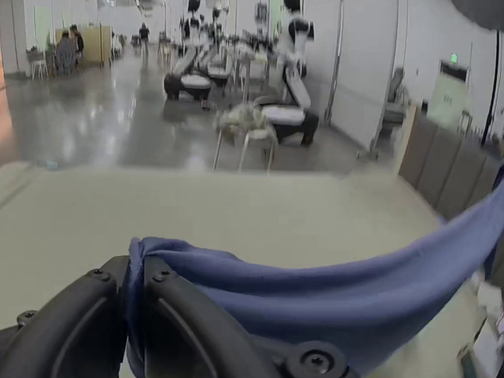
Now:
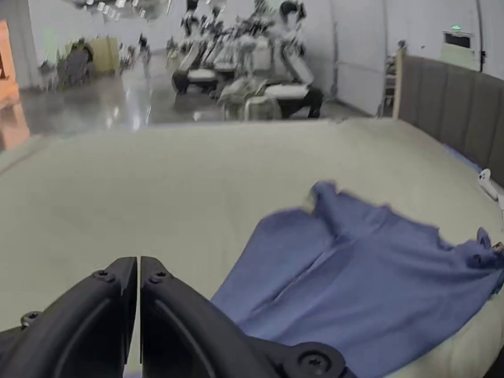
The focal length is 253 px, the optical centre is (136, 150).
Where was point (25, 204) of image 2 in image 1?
[9, 281]
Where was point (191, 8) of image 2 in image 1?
[192, 9]
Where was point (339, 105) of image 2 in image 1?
[331, 131]
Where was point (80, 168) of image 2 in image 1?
[67, 229]
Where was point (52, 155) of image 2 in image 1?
[35, 199]
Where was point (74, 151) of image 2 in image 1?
[60, 197]
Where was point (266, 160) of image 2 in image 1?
[268, 238]
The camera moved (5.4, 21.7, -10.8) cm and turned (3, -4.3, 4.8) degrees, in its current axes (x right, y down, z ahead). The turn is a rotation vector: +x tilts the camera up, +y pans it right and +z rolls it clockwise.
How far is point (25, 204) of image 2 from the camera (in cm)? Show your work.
In image 1: (9, 281)
Lens distortion: too large to triangulate
Depth by eye ≈ 61.2 cm
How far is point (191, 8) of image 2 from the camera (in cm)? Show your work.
In image 1: (192, 9)
Lens distortion: too large to triangulate
Depth by eye ≈ 353.5 cm
